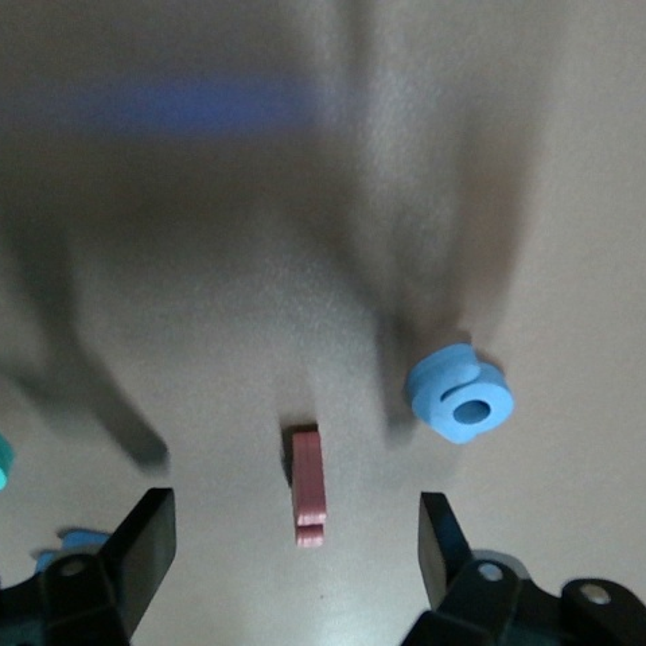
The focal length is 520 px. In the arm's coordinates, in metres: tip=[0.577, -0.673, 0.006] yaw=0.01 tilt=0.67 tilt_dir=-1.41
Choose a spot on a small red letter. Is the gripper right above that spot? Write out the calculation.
Small red letter: at (307, 485)
Where the gripper would land: (293, 486)
Error right in the image: about 0.004 m
Error up in the image: about 0.026 m
Image right, in the arm's axes = (cos(yaw), sin(yaw)) = (cos(0.01), sin(0.01)) = (1.000, 0.010)
Image up, in the arm's axes = (-sin(yaw), cos(yaw)) = (-0.010, 1.000)
Move = error right * image right + error up * image up = 0.004 * (1.000, 0.010) + 0.026 * (-0.010, 1.000) = (0.004, 0.026) m
Target = tip + move = (0.577, -0.673) + (0.004, 0.026) = (0.581, -0.647) m
Length of the move = sqrt(0.004^2 + 0.026^2) = 0.026 m
Lined up (within 0.02 m)? 0.026 >= 0.02, so no
